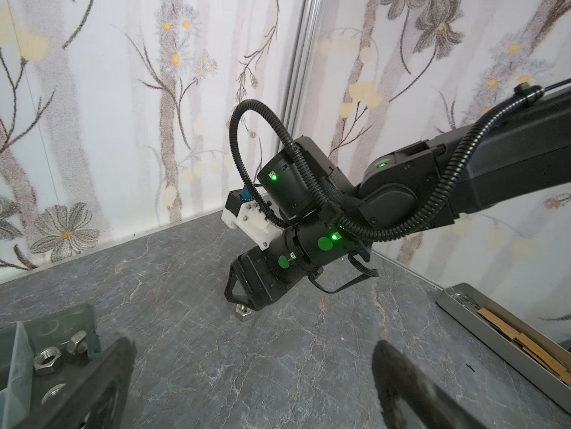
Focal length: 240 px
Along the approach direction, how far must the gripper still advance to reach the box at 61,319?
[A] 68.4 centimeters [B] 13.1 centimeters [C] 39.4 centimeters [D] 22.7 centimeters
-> B
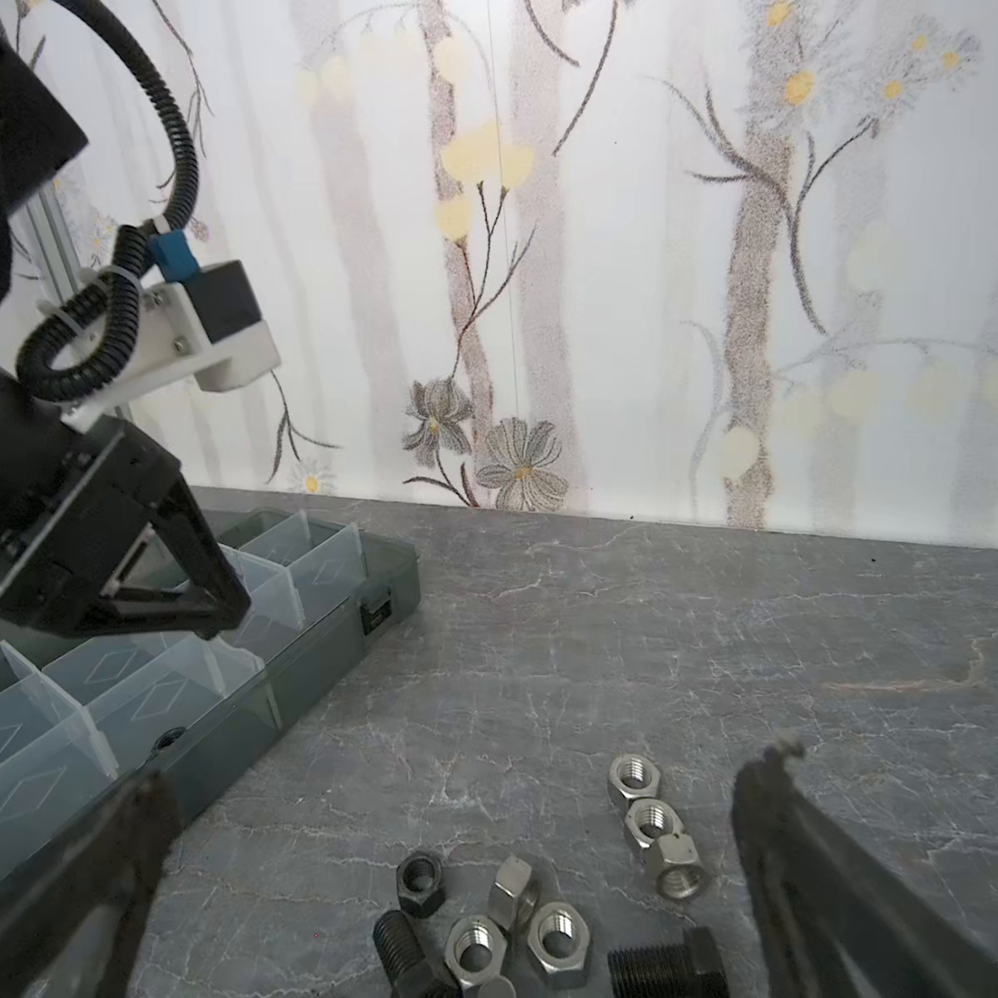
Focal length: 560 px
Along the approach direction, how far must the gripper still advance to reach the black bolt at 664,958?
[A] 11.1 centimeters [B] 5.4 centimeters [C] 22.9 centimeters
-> B
